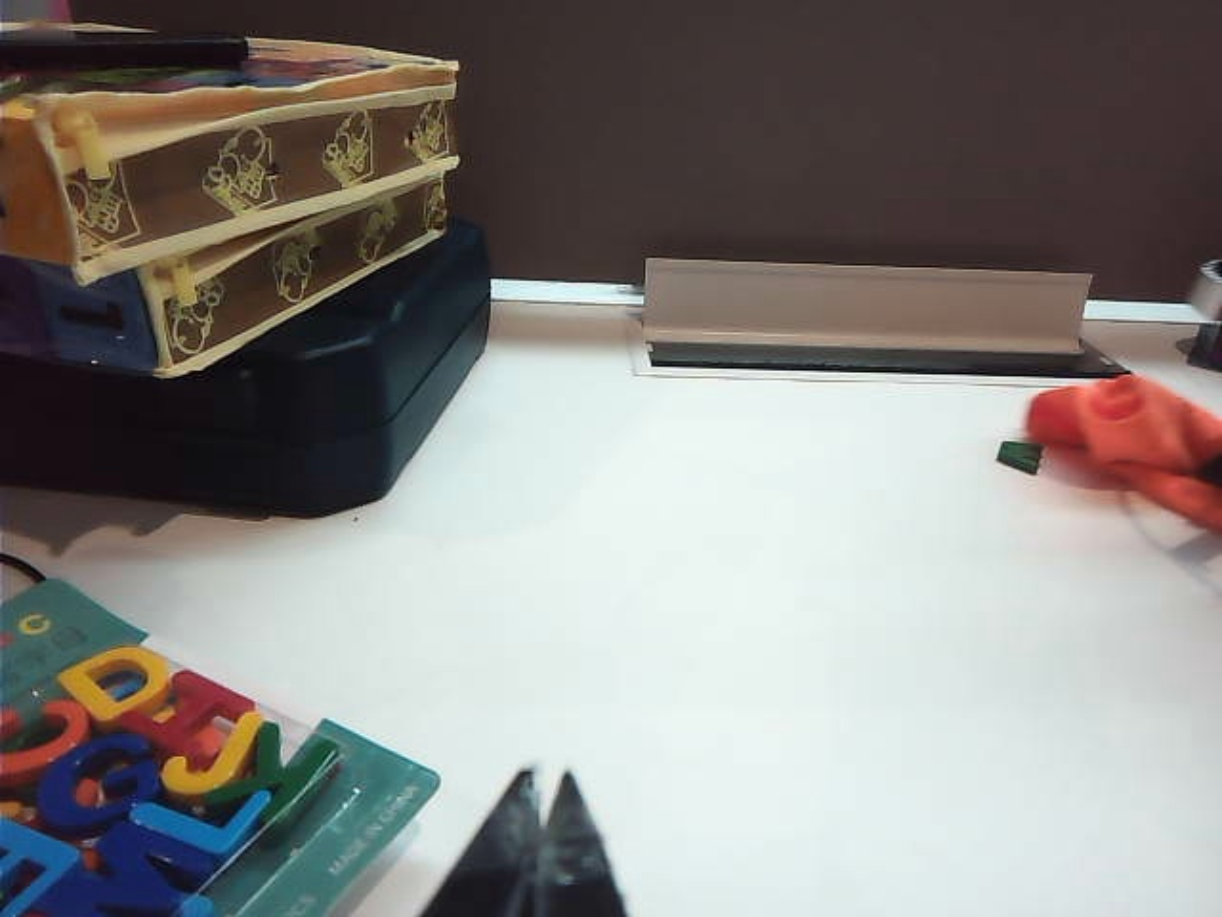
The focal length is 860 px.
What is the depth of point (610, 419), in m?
0.550
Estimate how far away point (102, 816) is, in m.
0.225
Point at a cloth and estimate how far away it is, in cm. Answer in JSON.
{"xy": [1127, 430], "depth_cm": 48.7}
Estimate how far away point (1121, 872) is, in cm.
27.9
